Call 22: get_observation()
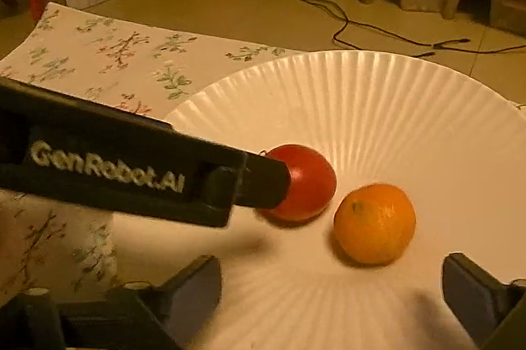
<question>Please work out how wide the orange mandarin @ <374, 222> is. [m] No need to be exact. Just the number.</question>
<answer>0.04</answer>
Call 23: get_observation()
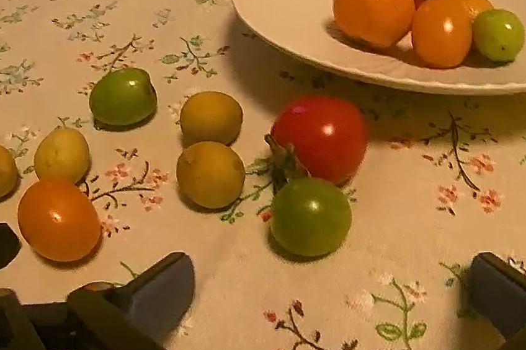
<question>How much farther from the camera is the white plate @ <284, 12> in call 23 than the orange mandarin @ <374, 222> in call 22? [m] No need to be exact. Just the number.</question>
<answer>0.04</answer>
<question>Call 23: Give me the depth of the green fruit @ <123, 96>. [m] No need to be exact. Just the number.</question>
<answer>0.20</answer>
